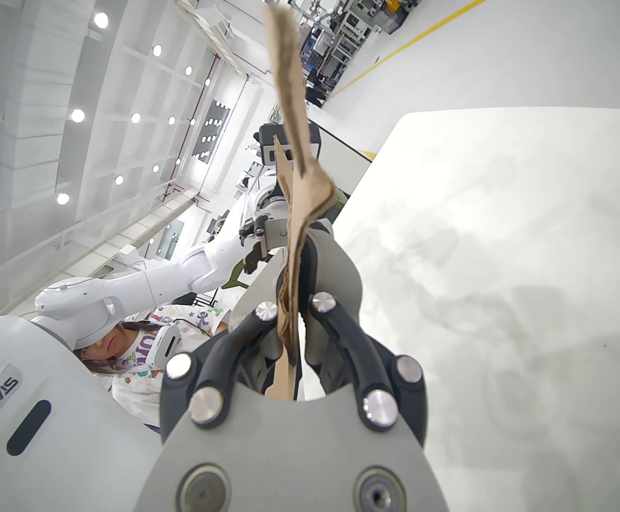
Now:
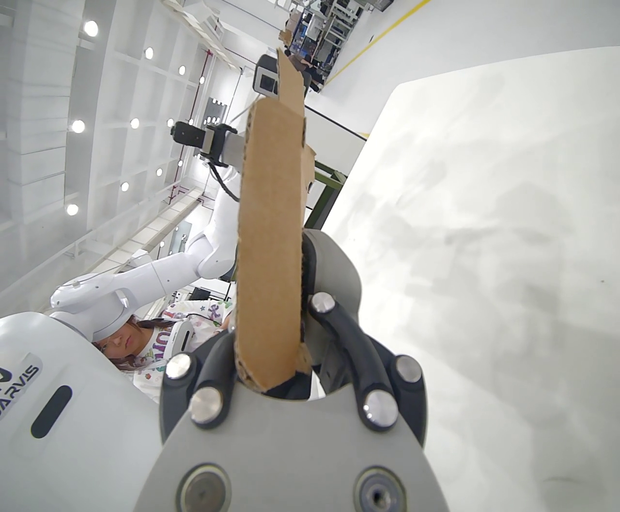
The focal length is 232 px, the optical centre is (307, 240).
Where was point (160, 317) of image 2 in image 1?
[146, 319]
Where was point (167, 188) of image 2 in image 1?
[162, 185]
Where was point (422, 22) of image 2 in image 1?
[428, 49]
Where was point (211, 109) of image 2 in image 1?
[214, 111]
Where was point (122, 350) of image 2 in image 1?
[103, 352]
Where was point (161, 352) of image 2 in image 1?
[143, 356]
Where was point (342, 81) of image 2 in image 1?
[346, 98]
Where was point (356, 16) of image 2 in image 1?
[364, 36]
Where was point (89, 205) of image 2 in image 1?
[81, 196]
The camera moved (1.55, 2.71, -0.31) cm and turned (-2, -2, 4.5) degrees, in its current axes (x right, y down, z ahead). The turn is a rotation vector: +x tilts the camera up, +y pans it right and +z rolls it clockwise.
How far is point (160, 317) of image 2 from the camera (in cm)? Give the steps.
Same point in image 1: (146, 319)
Lens distortion: too large to triangulate
Estimated depth ≈ 92.9 cm
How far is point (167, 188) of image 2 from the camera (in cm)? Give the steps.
Same point in image 1: (162, 185)
Lens distortion: small
Without the rotation = (162, 185) rotated by (2, 2, -4.5) degrees = (168, 189)
Shift in x = 168 - 167 = 1 px, too small to triangulate
Estimated depth ≈ 621.2 cm
